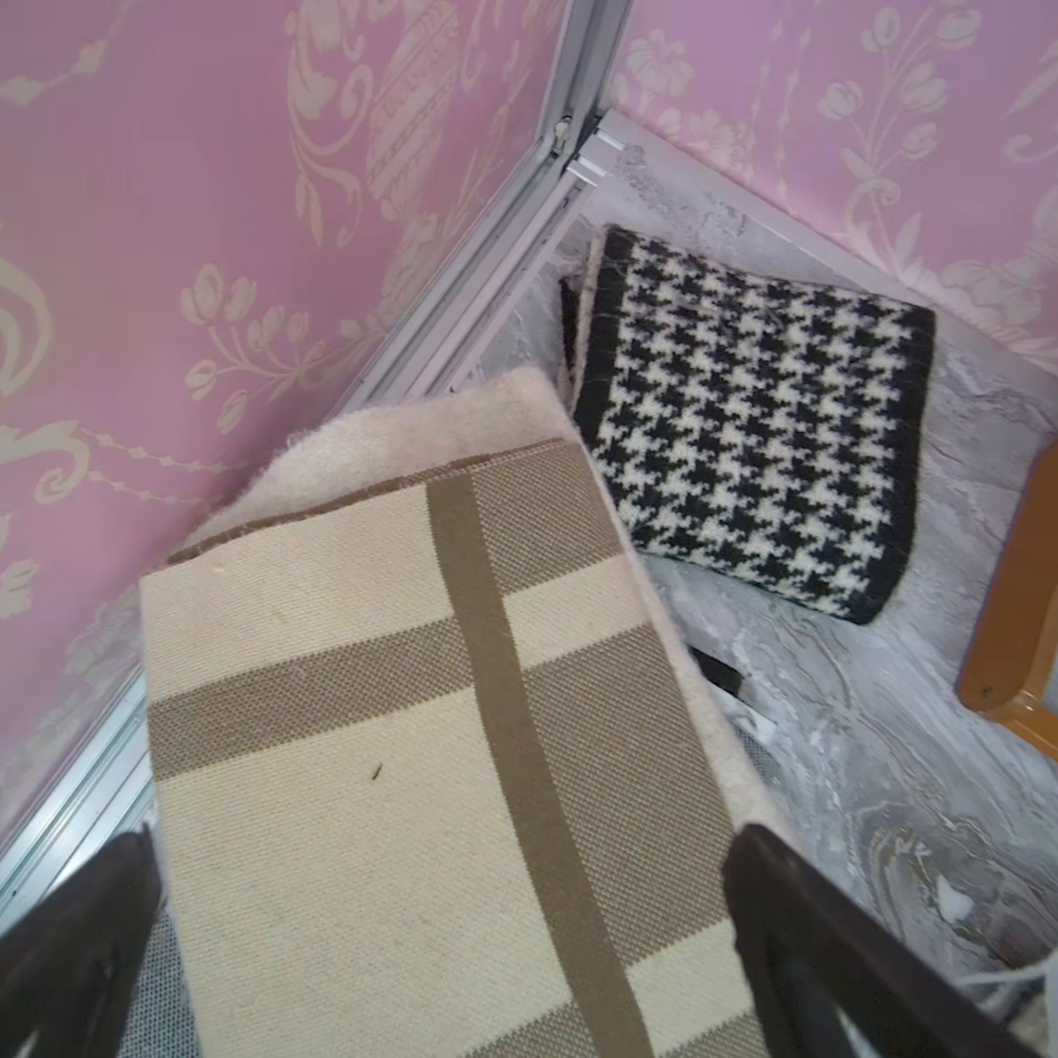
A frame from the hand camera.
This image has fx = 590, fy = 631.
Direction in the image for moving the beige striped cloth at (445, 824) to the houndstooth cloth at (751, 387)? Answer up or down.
Up
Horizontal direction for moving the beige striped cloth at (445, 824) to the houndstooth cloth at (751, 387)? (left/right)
Right
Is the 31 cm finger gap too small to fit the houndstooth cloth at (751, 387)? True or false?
False
